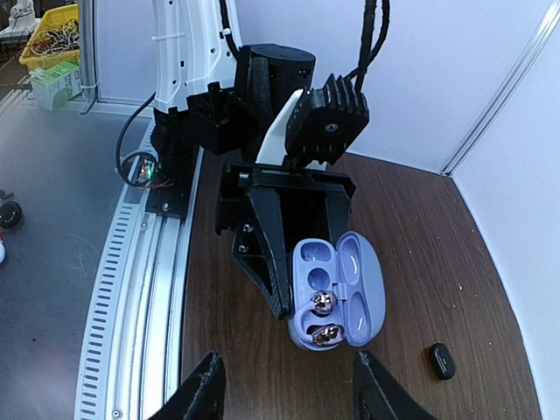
Would the charging case seen at (346, 270) remain out ahead of the end effector after it moves 10 cm forward? Answer yes or no.

No

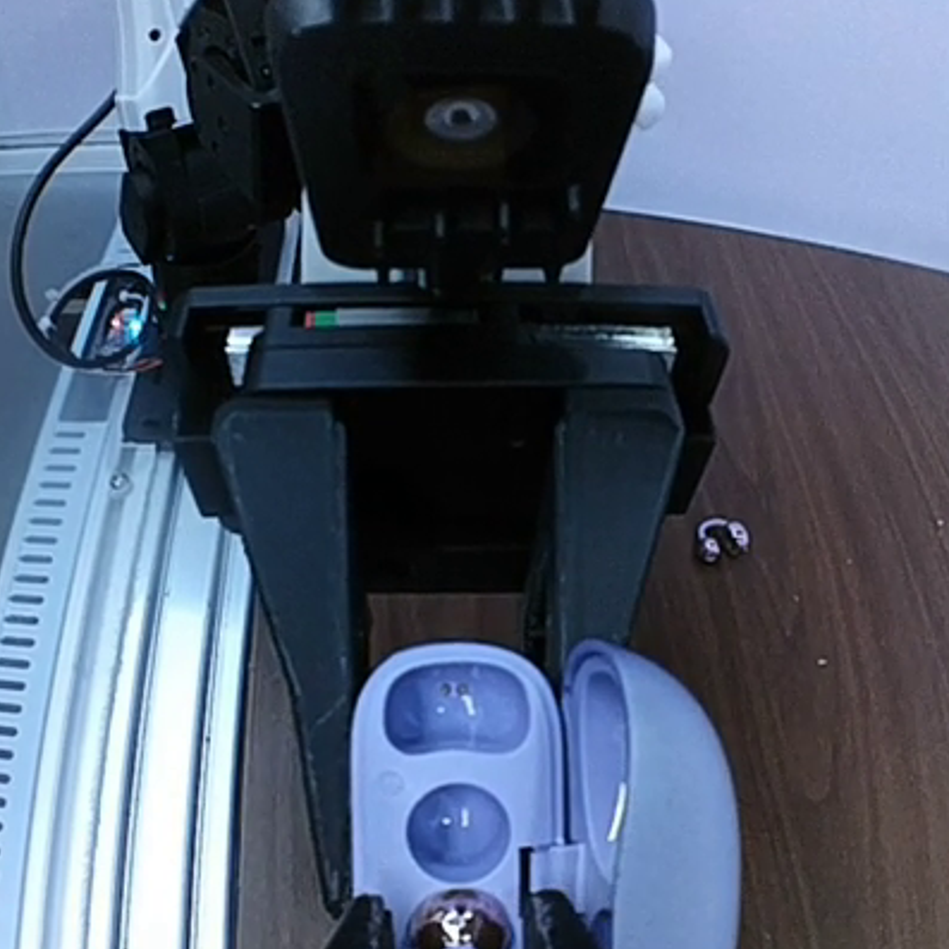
Would the charging case seen at (496, 790) remain out ahead of the end effector after it moves 3 cm forward? Answer yes or no.

No

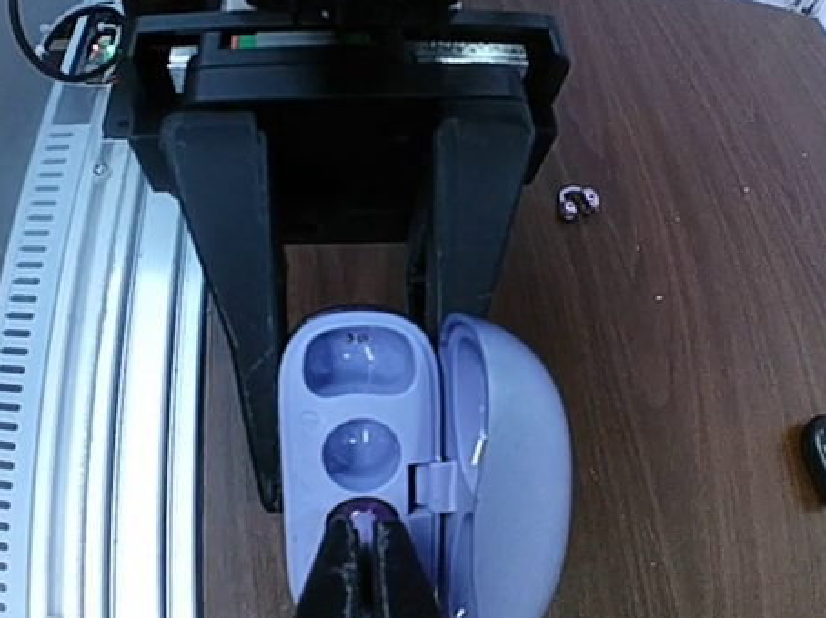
Would the charging case seen at (452, 437) remain out ahead of the end effector after it moves 3 cm forward? Answer yes or no.

No

